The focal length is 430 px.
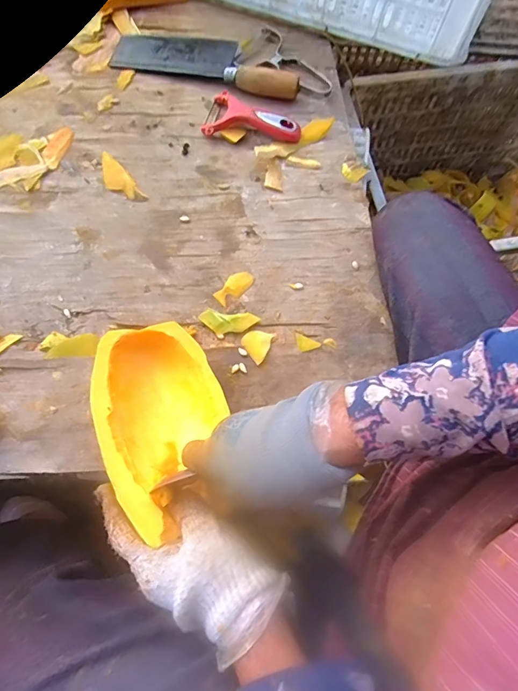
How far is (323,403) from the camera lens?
0.269 metres

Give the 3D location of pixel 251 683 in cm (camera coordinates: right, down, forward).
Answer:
(-0.5, 22.1, 27.9)

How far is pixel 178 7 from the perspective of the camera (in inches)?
25.28

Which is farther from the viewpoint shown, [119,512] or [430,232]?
[430,232]

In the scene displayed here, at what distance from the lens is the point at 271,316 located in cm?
47.6

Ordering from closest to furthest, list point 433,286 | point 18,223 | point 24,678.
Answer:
point 24,678
point 433,286
point 18,223

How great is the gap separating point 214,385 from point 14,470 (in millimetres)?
216

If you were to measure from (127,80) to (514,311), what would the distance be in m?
0.567

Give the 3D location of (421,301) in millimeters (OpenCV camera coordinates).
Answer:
(163, -44, 430)

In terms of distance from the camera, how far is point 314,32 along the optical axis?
0.645 meters

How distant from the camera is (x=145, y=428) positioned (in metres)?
0.412

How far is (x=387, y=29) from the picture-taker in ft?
2.030

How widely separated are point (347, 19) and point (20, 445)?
2.334 ft

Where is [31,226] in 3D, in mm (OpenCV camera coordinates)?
(-272, -142, 509)

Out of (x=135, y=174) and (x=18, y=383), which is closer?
(x=18, y=383)

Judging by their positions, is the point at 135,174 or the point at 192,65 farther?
the point at 192,65

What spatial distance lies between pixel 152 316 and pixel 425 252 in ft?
0.977

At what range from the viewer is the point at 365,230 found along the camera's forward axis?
1.678 ft

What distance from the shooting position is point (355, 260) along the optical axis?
0.498m

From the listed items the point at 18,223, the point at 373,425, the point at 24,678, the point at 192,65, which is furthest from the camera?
the point at 192,65

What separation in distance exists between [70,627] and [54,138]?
0.544 m

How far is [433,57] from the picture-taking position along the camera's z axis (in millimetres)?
622

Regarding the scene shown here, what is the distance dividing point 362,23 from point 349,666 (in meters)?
0.767
